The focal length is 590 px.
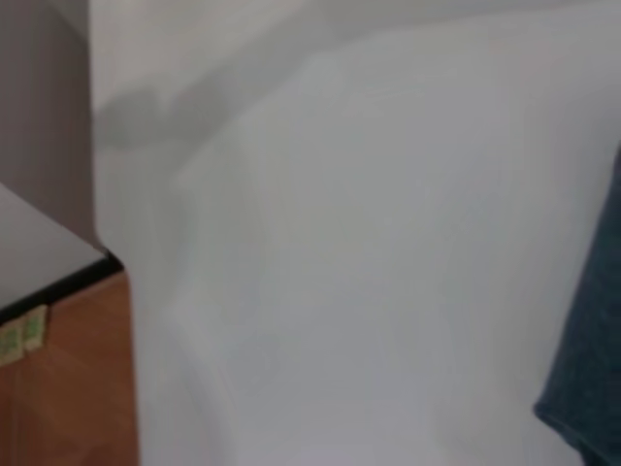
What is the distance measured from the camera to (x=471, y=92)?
34.0 centimetres

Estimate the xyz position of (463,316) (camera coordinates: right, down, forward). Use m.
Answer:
(0.069, 0.039, 0.278)

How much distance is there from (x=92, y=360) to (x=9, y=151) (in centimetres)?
48.0

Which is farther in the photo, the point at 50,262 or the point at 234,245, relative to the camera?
the point at 50,262

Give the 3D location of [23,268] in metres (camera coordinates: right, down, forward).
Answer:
(-0.659, 0.077, 1.334)

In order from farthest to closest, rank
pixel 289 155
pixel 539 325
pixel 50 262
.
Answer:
pixel 50 262 → pixel 289 155 → pixel 539 325

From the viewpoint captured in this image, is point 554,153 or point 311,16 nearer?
point 554,153

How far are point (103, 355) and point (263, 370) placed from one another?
112.1 cm

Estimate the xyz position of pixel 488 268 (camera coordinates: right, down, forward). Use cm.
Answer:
(8.3, 1.6, 28.5)

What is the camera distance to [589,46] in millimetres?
326

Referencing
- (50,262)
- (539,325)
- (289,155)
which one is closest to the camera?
(539,325)

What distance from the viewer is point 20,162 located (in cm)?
122.3

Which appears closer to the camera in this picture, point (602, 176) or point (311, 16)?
point (602, 176)

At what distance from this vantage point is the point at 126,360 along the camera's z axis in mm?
1282

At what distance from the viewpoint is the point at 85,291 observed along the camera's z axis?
143.4 centimetres

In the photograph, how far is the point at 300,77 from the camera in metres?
0.401

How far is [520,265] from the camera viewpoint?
0.918 ft

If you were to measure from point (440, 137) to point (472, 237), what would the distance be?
6.8 centimetres

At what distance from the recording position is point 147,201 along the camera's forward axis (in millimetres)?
399

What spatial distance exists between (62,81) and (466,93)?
1422mm

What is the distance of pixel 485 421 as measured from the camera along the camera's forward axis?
0.253m

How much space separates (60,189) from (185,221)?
1.065 m

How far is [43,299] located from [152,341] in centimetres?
124.7
